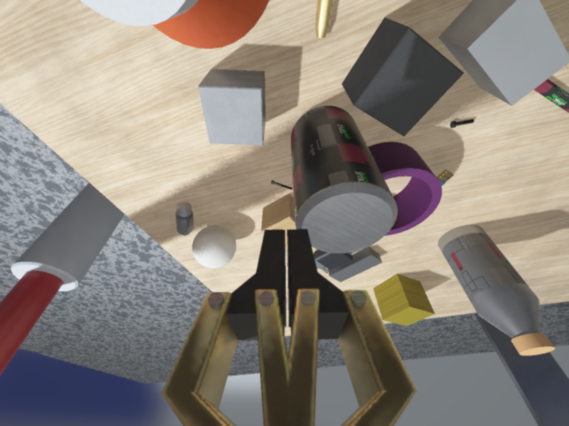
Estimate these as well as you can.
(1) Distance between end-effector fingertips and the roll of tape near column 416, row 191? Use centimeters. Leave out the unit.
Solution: 23
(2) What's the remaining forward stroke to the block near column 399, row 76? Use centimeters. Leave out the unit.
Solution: 11
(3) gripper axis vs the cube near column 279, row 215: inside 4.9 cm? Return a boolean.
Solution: False
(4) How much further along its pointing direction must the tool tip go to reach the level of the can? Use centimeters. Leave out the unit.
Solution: 5
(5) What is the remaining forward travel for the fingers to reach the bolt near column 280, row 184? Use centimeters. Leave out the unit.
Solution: 16
